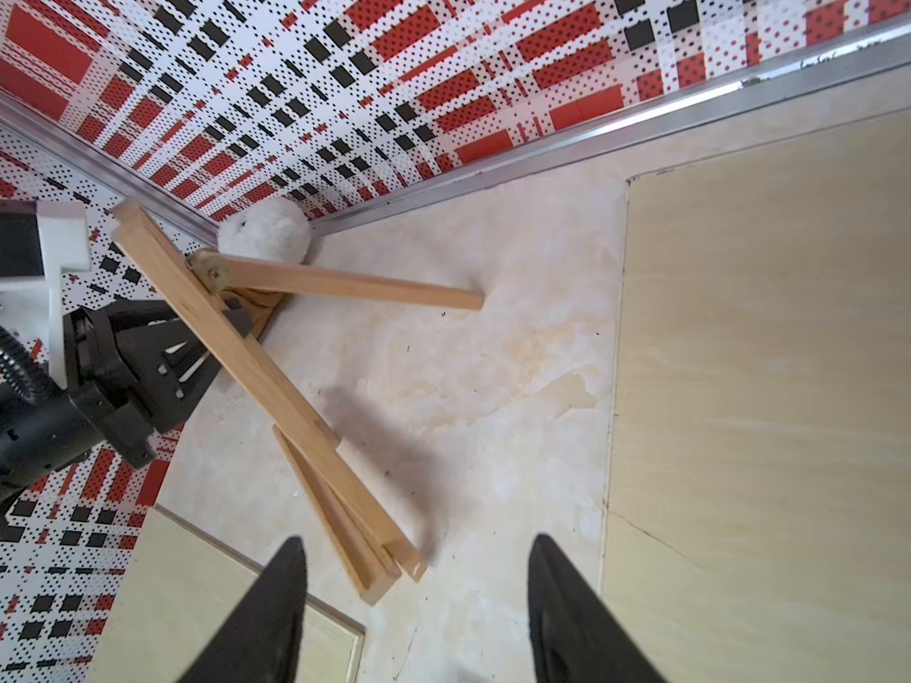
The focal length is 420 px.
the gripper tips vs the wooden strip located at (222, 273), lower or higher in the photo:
lower
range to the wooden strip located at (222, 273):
24.0 centimetres
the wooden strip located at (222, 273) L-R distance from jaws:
10.8 centimetres left
